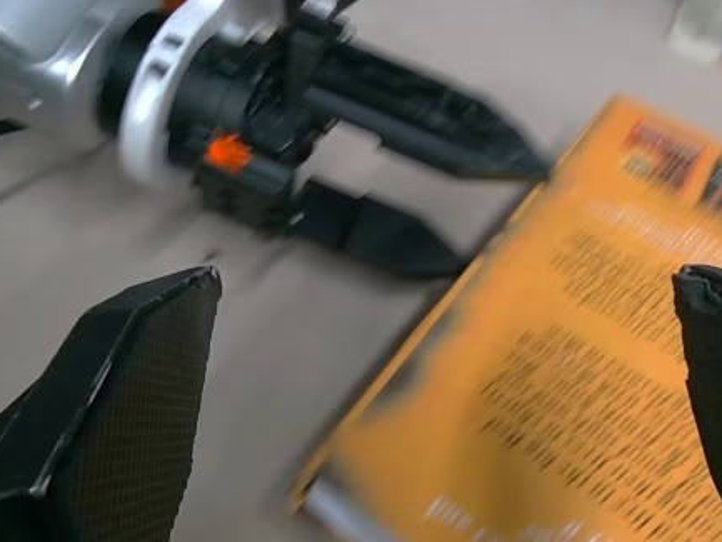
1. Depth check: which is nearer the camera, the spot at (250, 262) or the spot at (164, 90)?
the spot at (164, 90)
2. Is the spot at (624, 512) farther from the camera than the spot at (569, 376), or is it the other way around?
the spot at (569, 376)
